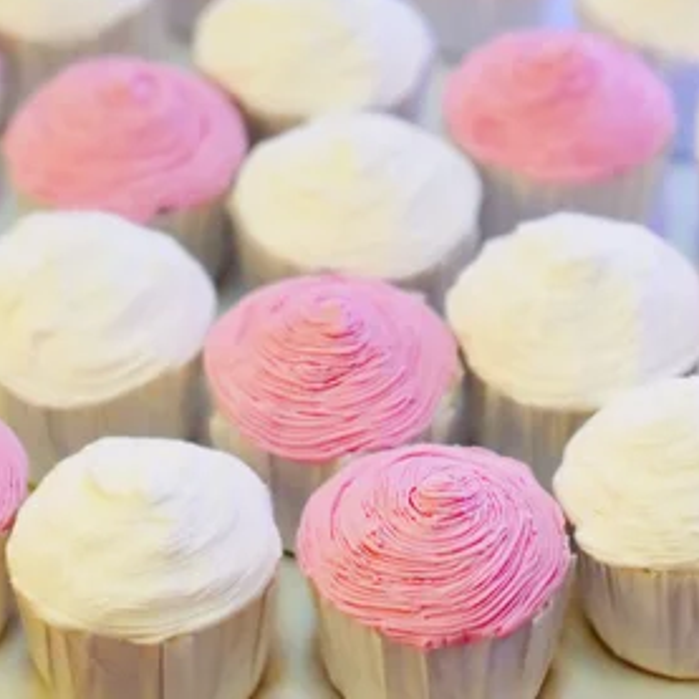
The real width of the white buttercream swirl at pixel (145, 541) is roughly seven centimetres.
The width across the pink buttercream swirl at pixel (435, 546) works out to seven centimetres.
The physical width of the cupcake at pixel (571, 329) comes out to seven centimetres.
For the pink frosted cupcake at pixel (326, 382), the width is seven centimetres.
